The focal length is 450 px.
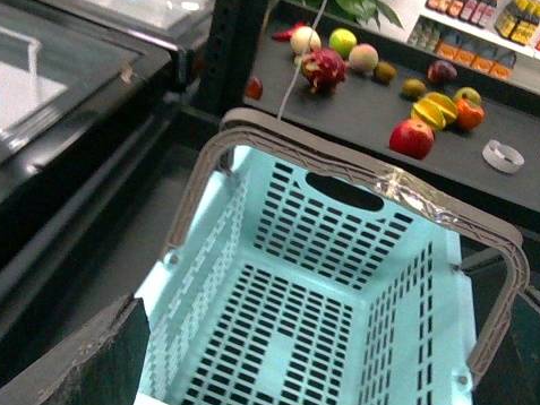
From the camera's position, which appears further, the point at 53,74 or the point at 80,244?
the point at 53,74

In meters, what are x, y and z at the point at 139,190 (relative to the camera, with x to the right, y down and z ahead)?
(-0.206, -0.018, 0.721)

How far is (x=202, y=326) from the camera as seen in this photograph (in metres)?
0.57

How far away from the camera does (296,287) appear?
2.169ft

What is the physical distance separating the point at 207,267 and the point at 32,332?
198mm

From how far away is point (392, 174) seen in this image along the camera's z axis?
35.0 cm

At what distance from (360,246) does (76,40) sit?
56.3 centimetres

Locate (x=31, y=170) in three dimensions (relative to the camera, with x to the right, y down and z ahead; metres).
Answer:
(-0.253, -0.034, 0.484)

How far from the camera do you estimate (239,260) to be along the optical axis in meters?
0.67

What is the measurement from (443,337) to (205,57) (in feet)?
1.96

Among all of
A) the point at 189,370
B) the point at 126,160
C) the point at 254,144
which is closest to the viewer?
the point at 254,144

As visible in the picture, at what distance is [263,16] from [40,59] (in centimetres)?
37.8

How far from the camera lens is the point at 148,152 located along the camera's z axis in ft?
2.38

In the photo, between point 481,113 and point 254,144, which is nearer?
point 254,144

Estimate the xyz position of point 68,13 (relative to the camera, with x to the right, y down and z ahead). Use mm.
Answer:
(-344, -324, 788)

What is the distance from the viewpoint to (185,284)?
0.43 meters

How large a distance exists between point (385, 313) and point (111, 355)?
0.55 meters

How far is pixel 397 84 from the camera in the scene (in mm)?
1410

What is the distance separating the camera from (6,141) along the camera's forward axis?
19.78 inches

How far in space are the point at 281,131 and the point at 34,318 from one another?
336 millimetres

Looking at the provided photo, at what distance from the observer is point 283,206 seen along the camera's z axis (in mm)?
630

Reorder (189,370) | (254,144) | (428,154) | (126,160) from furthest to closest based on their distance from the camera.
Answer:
1. (428,154)
2. (126,160)
3. (189,370)
4. (254,144)
